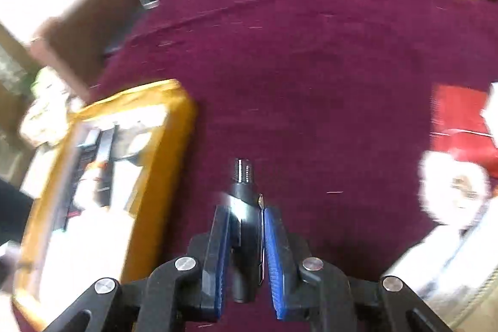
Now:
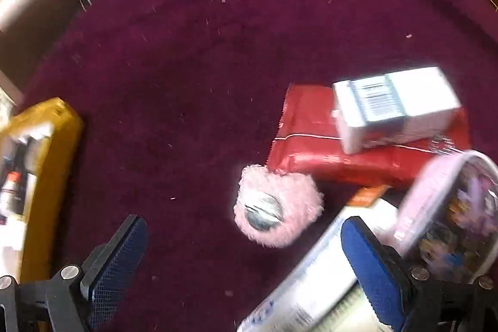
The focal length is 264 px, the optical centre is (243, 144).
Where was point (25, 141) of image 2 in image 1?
[111, 128]
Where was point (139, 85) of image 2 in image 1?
[263, 72]
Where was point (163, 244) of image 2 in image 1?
[324, 243]
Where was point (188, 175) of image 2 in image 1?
[347, 168]
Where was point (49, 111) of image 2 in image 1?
[151, 93]
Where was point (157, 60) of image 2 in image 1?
[279, 49]
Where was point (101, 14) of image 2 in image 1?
[185, 4]
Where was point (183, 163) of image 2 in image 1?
[339, 156]
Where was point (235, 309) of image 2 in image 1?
hidden
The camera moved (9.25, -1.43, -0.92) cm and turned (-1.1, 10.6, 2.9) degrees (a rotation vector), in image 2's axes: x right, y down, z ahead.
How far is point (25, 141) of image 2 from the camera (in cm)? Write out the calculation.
In image 1: (111, 128)
Lens distortion: too large to triangulate
Estimated depth: about 31.7 cm
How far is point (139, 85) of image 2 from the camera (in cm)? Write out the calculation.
In image 1: (263, 72)
Lens distortion: too large to triangulate
Estimated depth: about 30.3 cm
